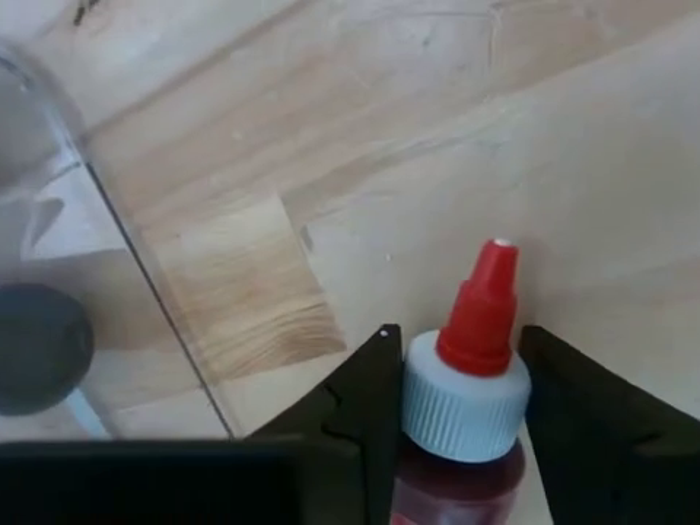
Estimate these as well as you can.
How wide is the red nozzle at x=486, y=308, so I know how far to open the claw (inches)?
0.5 inches
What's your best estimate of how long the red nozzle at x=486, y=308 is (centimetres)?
2.8 centimetres
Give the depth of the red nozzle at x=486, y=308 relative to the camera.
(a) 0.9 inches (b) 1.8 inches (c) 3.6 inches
c
